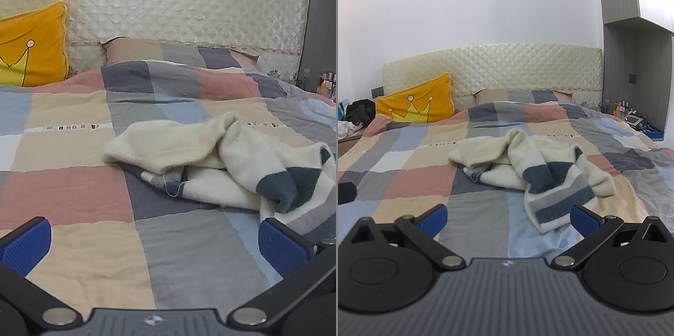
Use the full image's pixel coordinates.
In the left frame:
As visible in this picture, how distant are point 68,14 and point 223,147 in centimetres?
98.6

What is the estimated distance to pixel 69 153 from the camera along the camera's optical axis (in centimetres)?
69.4

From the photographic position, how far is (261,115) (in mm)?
1039

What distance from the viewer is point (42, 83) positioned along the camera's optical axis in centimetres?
111.0

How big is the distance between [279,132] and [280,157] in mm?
389

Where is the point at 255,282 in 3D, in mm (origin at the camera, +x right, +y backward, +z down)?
(122, -417, 160)

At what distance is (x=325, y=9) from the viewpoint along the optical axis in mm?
1445

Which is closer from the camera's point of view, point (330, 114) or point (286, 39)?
point (330, 114)

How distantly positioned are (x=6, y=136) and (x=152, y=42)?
2.599 ft

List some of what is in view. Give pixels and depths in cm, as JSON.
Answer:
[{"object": "cream sweater", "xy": [225, 164], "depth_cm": 60.8}, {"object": "checked bedspread", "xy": [53, 185], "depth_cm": 58.1}]

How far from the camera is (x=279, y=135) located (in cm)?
91.7

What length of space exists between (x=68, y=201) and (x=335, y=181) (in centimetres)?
49.3

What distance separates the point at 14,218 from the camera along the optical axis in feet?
1.61

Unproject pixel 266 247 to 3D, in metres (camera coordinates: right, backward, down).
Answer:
(0.042, -0.131, 0.035)

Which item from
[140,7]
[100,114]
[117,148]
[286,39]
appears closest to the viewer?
[117,148]

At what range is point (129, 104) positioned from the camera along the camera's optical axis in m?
1.00

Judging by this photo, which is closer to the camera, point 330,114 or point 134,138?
point 134,138

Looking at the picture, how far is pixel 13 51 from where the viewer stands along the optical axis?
3.521ft
